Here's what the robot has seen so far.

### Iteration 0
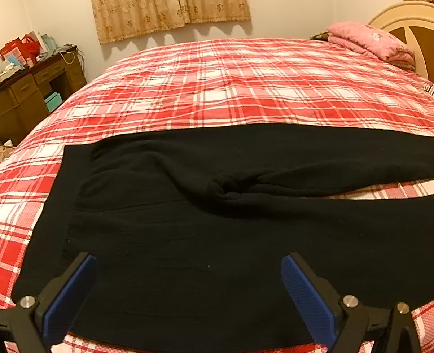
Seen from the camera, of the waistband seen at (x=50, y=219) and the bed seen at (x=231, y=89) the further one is the bed.
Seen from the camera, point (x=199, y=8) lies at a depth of 166.1 cm.

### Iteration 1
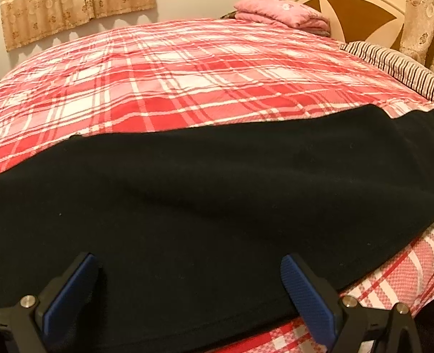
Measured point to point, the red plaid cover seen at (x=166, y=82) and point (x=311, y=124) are 19.9 cm apart.
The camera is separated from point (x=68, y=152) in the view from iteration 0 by 30.1 cm.

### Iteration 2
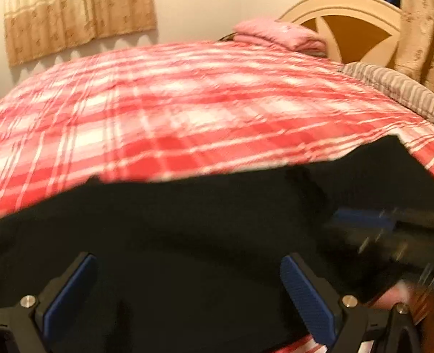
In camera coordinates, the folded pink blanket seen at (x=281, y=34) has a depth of 108.8 cm.
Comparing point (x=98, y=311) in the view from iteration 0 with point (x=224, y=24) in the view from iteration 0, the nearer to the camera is point (x=98, y=311) in the view from iteration 0.
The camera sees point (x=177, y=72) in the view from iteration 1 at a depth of 31.4 cm.
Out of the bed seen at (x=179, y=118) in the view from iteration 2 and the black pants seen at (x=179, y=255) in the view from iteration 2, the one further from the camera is the bed.
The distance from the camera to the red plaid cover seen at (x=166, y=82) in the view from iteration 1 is 28.3 cm.
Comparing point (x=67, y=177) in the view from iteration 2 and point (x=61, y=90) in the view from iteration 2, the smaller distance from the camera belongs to point (x=67, y=177) in the view from iteration 2.
